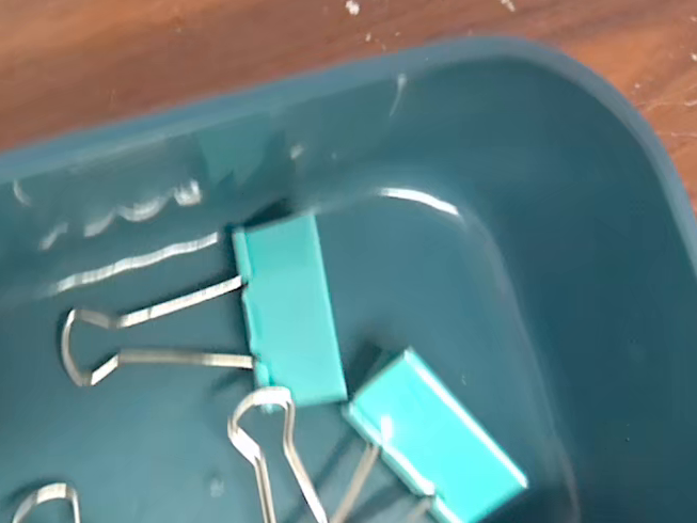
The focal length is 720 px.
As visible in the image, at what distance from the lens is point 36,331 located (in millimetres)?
192

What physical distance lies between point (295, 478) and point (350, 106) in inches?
4.06

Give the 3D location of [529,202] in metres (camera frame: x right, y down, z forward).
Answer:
(0.054, -0.017, 0.251)

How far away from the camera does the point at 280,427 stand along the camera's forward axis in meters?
0.22

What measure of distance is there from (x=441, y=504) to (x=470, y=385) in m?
0.04

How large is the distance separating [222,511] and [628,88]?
0.21 meters

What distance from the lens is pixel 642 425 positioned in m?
0.23

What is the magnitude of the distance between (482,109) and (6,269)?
5.53 inches

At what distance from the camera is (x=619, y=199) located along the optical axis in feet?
0.73

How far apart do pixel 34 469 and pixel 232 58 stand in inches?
5.27

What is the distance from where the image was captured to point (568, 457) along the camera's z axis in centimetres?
25.4

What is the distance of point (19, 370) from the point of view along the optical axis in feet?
0.62

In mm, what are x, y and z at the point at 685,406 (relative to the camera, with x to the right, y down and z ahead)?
(87, 37, 221)

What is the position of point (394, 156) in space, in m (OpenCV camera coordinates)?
(0.012, -0.030, 0.237)

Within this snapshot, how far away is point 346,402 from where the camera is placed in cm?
22.4

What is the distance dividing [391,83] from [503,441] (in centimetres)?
12.0

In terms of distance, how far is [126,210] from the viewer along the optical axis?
0.620 feet

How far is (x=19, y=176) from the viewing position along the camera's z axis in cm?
14.2
